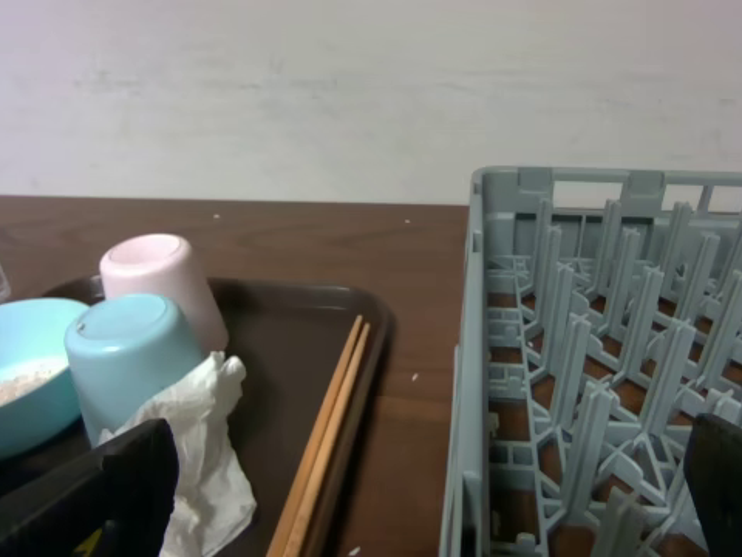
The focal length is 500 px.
the light-blue cup at (x=132, y=345) fingertip range (cm) = 21
